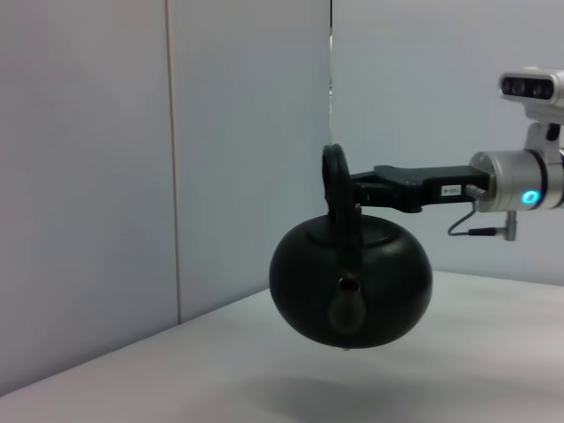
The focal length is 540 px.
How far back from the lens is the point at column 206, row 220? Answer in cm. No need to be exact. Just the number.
70

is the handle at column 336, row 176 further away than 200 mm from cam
yes

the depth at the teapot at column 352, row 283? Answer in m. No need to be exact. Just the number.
0.38

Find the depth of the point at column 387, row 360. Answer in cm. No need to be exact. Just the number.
54

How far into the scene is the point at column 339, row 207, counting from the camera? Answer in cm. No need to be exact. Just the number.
39

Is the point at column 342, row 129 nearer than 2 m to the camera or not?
yes

